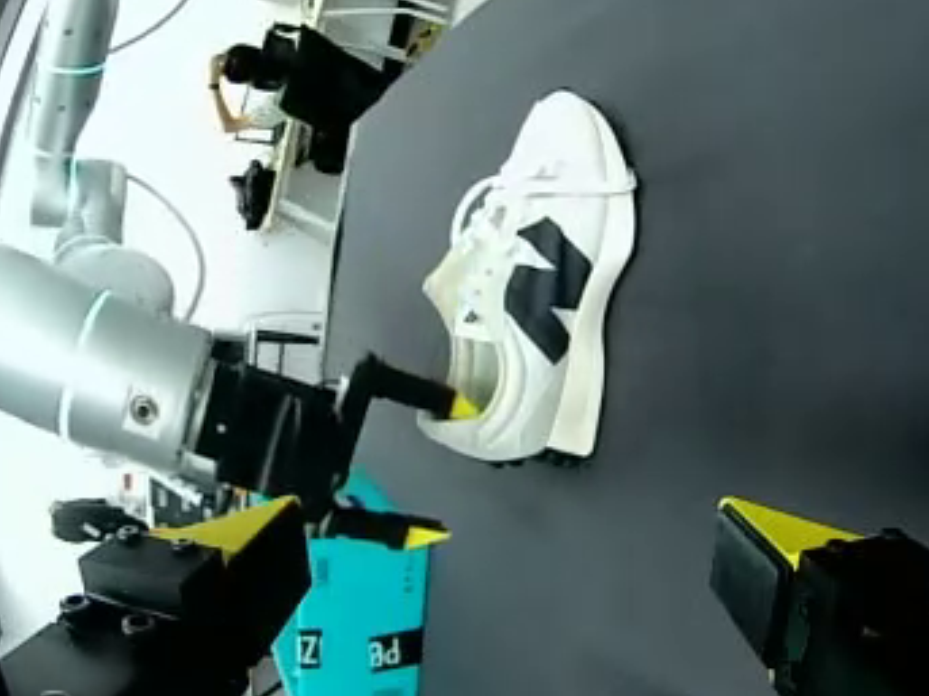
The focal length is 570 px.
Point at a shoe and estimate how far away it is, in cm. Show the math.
Location: (545, 236)
Endpoints: (490, 462), (562, 92)
Apparent size = sqrt((562 - 490)**2 + (462 - 92)**2) = 377 px
Actual size ~ 28.1 cm
Distance = focal length * actual size / apparent size = 570 * 28.1 / 377 = 42.5 cm
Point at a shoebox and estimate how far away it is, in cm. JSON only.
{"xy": [350, 637], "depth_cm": 56.4}
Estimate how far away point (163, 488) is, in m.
2.47
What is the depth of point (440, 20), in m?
3.11
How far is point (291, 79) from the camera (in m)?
2.21
